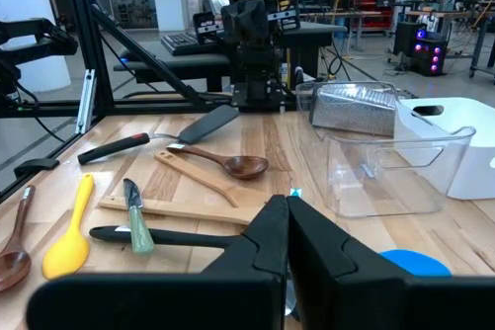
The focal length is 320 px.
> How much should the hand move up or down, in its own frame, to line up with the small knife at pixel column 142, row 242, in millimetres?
Down 135 millimetres
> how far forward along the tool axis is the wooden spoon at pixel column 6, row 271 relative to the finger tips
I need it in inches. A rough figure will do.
6 inches
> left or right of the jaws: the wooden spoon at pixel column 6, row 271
Left
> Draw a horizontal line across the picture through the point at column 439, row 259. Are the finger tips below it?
Nope
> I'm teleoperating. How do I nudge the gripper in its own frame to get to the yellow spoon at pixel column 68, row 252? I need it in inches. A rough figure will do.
Left 8 inches / down 6 inches / forward 7 inches
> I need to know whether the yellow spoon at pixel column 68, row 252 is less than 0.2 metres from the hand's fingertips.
Nope
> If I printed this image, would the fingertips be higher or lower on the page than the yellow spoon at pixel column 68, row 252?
Higher
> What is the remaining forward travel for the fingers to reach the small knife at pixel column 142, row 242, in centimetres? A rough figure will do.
17 centimetres
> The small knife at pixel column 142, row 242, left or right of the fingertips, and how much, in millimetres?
Left 122 millimetres
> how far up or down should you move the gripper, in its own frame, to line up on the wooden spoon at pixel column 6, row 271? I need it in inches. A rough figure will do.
Down 6 inches
